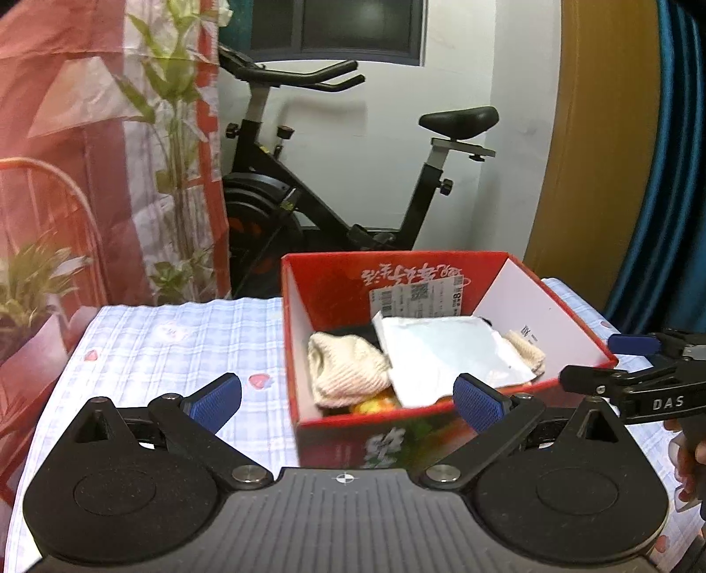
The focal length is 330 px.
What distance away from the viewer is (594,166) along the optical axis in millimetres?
568

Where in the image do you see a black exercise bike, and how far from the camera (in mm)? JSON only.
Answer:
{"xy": [313, 201], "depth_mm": 1029}

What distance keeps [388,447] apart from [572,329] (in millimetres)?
246

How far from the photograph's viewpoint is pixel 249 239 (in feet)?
3.562

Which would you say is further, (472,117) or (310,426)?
(472,117)

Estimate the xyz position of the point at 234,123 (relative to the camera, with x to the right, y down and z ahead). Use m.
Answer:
(-0.376, -0.584, 0.944)

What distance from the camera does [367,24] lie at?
1.000 m

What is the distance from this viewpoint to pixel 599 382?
8.47 inches

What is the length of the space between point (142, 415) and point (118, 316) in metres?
0.491

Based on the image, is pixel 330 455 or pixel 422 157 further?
pixel 422 157

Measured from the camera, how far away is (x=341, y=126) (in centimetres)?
113.9

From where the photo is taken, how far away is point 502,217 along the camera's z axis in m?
1.001

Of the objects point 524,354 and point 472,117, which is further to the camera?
point 472,117

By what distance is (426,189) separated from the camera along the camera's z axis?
0.965 meters

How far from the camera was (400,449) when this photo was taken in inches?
8.77

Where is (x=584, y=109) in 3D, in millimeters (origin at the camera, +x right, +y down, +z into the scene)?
(532, -423, 502)

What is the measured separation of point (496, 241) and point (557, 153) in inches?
18.82

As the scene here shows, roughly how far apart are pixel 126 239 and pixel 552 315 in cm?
71.6
